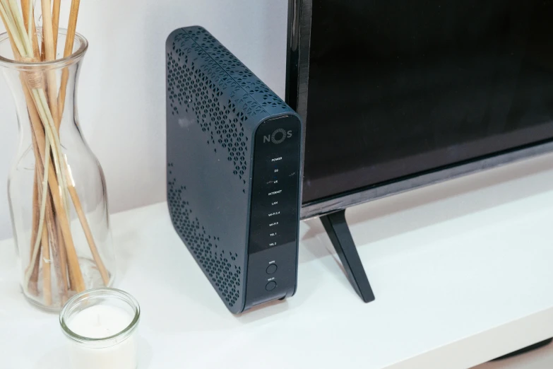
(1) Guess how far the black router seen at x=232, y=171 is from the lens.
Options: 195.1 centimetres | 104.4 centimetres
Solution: 104.4 centimetres
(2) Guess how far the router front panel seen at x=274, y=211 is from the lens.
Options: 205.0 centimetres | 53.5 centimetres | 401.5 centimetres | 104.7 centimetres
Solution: 104.7 centimetres
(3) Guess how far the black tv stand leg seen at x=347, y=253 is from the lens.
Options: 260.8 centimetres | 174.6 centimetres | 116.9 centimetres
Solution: 116.9 centimetres
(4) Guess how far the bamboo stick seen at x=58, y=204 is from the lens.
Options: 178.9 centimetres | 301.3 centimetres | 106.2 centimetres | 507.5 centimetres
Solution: 106.2 centimetres
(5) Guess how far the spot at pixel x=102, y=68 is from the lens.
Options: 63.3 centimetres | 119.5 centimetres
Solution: 119.5 centimetres
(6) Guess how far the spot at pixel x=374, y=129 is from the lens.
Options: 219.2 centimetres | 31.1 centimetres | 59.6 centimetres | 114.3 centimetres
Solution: 114.3 centimetres
